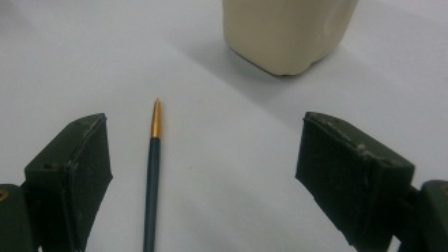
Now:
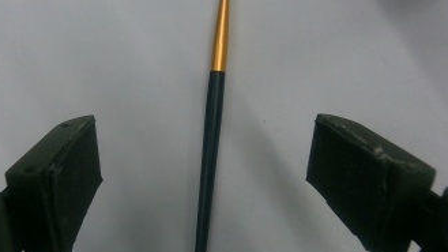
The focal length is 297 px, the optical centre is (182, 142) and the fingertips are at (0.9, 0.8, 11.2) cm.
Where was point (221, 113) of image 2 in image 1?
[159, 164]
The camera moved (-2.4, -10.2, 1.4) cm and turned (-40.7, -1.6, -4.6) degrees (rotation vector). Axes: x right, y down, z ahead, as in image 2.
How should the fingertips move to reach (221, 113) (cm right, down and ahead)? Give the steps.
Same point in image 1: (159, 164)
Lens distortion: small
Without the rotation = (159, 164) rotated by (40.7, 1.6, 4.6) degrees = (171, -79)
Disparity in y = -79 - 113 = -192 px
Pixels from centre = -79 - 142 = -221 px
Depth = (focal length * move down - pixels from centre * move ahead) / disparity = (297 * (-10.2) - (-221) * 1.4) / (-192) = (-3029.4 - (-309.4)) / (-192) = -2720 / (-192) = 14.2 cm
Right of the camera = (x - centre x) * depth / focal length = (221 - 182) * 14.2 / 297 = 1.9 cm
Down from the camera = (y - centre y) * depth / focal length = (113 - 142) * 14.2 / 297 = -1.4 cm
Offset = (right, down, depth) - fingertips = (1.9, -1.4, 14.2) - (0.9, 0.8, 11.2) = (1.0, -2.2, 3.0) cm
Would closing now pinch that exact spot? no
